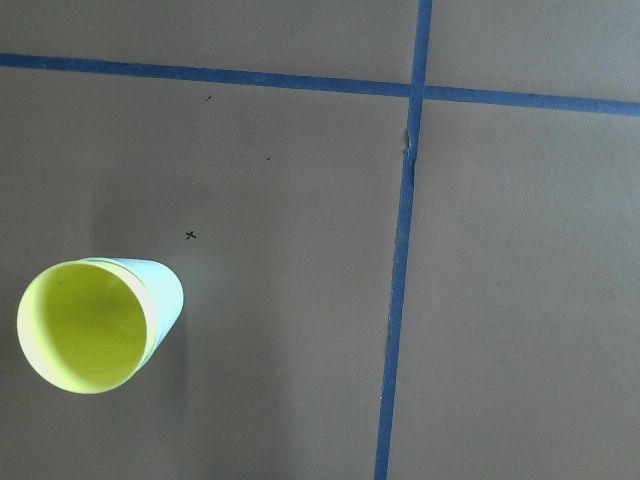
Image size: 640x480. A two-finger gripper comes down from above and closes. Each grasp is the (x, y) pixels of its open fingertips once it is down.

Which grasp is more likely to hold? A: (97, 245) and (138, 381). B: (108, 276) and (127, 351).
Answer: A

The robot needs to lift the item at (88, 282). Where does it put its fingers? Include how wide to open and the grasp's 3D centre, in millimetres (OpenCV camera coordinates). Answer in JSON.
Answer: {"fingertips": [[70, 253], [134, 381]], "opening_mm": 90, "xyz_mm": [-137, 50, 290]}

